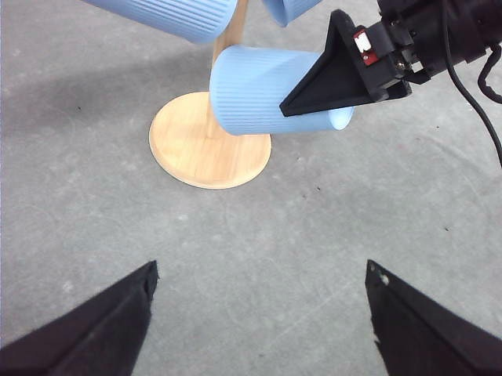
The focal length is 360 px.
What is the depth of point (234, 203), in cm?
41.7
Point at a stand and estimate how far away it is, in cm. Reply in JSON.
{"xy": [192, 148], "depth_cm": 43.4}
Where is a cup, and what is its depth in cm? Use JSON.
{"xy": [252, 78], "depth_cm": 29.8}
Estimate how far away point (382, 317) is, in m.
0.111
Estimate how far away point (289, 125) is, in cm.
30.9
